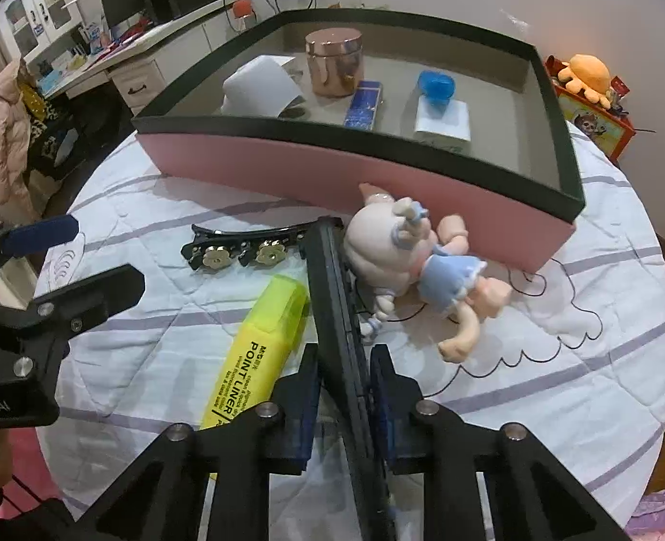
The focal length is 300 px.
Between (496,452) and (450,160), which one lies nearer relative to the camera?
(496,452)

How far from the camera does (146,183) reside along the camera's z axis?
8.04 inches

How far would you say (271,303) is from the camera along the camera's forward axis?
136 mm

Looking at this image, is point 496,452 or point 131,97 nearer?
point 496,452

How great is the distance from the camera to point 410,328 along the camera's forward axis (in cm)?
13.2

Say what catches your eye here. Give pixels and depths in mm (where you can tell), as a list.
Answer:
- doll [422,263]: 116 mm
- orange plush [587,74]
- black hair clip [249,251]: 152 mm
- yellow highlighter [263,345]: 125 mm

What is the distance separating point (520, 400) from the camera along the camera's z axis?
10.8cm

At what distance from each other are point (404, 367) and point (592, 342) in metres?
0.11

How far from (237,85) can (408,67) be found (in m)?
0.18

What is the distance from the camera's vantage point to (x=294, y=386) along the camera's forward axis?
3.64 inches

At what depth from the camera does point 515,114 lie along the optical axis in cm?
20.0

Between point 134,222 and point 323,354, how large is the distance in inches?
7.12

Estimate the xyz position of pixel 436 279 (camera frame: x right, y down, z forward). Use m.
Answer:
(0.041, 0.003, 0.112)

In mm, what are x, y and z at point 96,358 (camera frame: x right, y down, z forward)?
(-153, 55, 139)

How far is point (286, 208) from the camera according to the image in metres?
0.17

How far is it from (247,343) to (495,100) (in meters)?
0.28

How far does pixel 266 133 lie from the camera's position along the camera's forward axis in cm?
13.5
